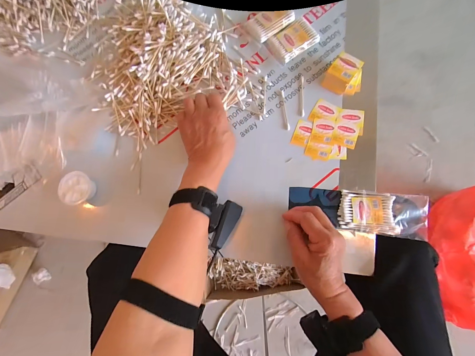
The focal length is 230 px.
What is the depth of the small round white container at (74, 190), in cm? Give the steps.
Endpoints: (57, 188), (96, 188)
True size ~ 6.5 cm
Apparent size = 96 - 57 = 39 px
Distance = focal length * true size / apparent size = 230 * 6.5 / 39 = 38.3 cm
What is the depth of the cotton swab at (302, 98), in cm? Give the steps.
Endpoints: (301, 75), (302, 117)
True size ~ 7.2 cm
Apparent size = sqrt((302 - 301)**2 + (117 - 75)**2) = 42 px
Distance = focal length * true size / apparent size = 230 * 7.2 / 42 = 39.4 cm
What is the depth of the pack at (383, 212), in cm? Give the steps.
Endpoints: (339, 206), (427, 218)
True size ~ 13.7 cm
Apparent size = sqrt((427 - 339)**2 + (218 - 206)**2) = 89 px
Distance = focal length * true size / apparent size = 230 * 13.7 / 89 = 35.4 cm
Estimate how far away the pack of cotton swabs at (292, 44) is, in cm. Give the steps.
Endpoints: (272, 55), (312, 27)
True size ~ 8.6 cm
Apparent size = sqrt((312 - 272)**2 + (55 - 27)**2) = 49 px
Distance = focal length * true size / apparent size = 230 * 8.6 / 49 = 40.4 cm
